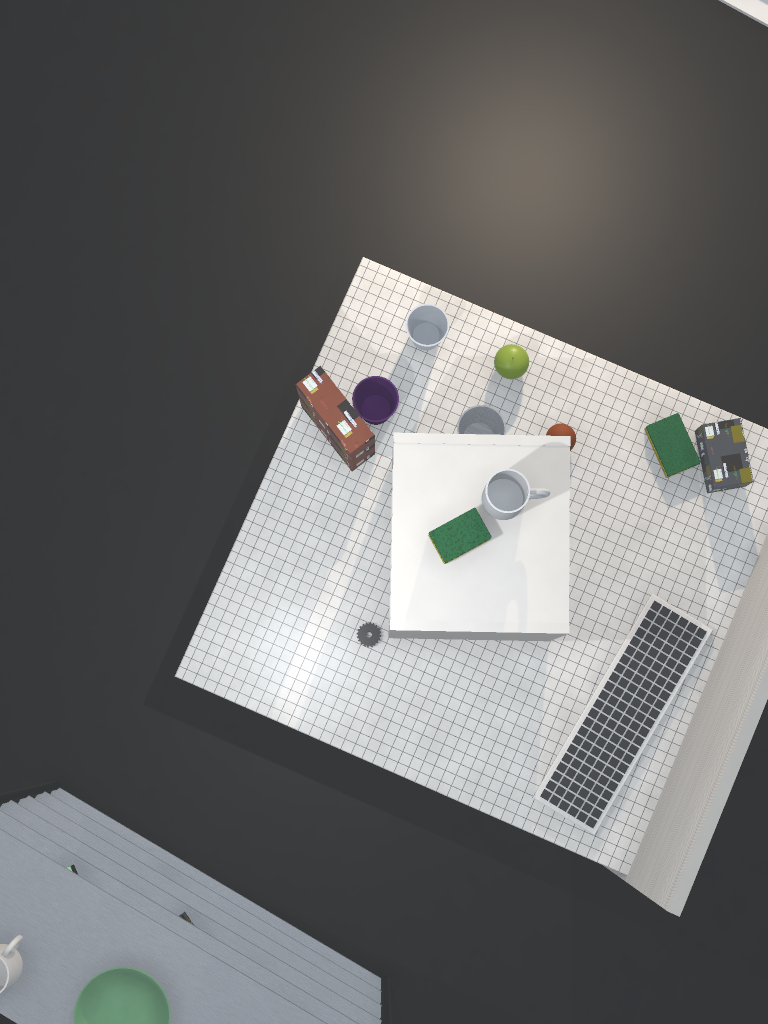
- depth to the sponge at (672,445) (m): 2.98
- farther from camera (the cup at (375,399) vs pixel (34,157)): pixel (34,157)
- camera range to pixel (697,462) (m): 2.97
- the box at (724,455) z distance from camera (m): 2.93
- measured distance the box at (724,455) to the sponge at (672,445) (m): 0.10
